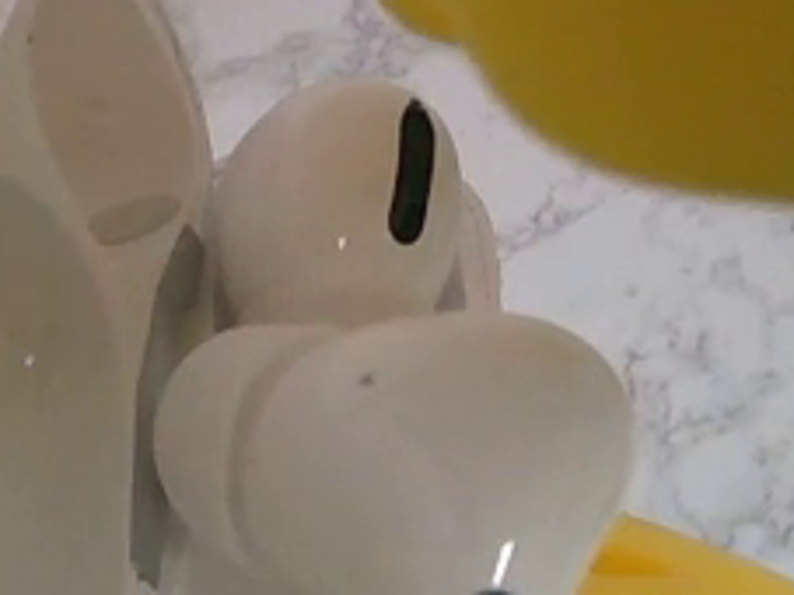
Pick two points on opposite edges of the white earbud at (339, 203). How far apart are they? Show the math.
True span ≈ 1.5 cm
Edge pixels: (215, 203), (459, 203)
Apparent span = 459 − 215 = 244 px
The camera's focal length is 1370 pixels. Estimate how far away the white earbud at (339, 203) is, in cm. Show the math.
Depth = focal length × true span ÷ apparent span = 1370 × 1.5 ÷ 244 = 8.4 cm
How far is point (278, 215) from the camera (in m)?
0.081
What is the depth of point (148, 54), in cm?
8.8
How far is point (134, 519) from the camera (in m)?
0.065
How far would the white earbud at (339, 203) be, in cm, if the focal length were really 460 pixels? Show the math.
Depth = focal length × true span ÷ apparent span = 460 × 1.5 ÷ 244 = 2.8 cm
